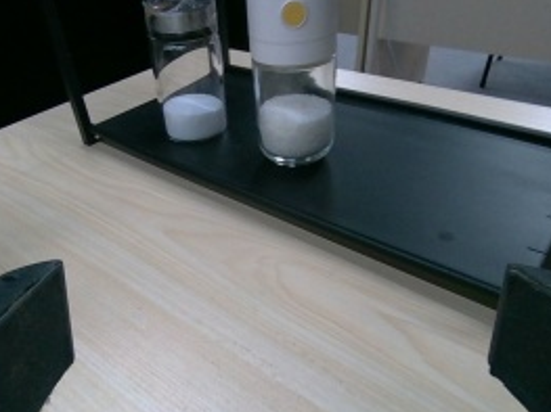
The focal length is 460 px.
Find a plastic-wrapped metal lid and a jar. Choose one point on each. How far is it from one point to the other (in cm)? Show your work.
Plastic-wrapped metal lid: at (170, 19), depth ~ 33.6 cm
Jar: at (197, 82), depth ~ 36.8 cm
Gap across the image ~ 4.0 cm
Depth gap = 36.8 - 33.6 = 3.2 cm
Straight-line distance = sqrt(gap across the image**2 + depth gap**2) = sqrt(4.0**2 + 3.2**2) = 5.1 cm
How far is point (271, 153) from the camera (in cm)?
35.4
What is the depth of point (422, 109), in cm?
40.7
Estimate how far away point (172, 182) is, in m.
0.373
